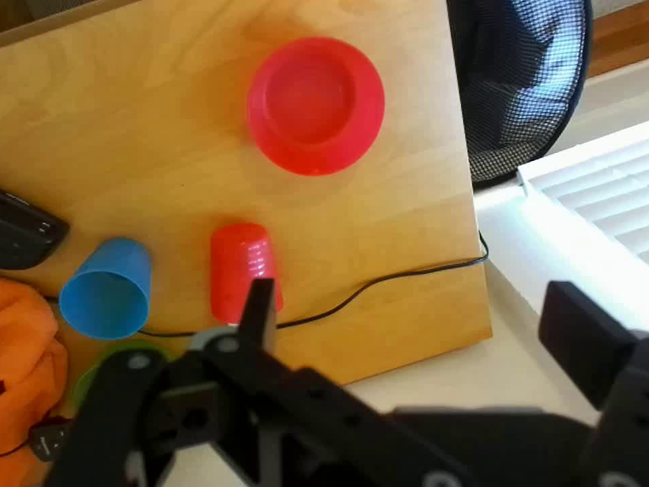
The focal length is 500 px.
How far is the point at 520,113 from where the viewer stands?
35.21 inches

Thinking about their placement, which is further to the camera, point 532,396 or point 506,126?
point 506,126

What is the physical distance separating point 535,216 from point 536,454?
744 millimetres

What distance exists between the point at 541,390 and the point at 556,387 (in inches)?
0.66

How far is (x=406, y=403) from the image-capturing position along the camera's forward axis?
2.013ft

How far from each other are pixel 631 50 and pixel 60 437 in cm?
146.0

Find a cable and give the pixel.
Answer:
(377, 280)

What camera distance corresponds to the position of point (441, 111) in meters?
0.491

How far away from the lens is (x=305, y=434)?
0.083 metres

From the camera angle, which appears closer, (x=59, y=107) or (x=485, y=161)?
(x=59, y=107)

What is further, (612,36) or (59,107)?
(612,36)

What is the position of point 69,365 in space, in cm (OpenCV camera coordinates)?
(-29.5, 14.1, 56.6)

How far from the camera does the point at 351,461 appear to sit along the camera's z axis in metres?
0.075

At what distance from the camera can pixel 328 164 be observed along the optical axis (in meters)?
0.456

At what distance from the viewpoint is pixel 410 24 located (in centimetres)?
44.8

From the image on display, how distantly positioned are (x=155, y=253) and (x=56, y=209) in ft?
0.335

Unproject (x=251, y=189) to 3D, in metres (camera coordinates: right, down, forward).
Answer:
(-0.074, -0.054, 0.500)

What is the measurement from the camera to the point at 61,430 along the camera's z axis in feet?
1.699
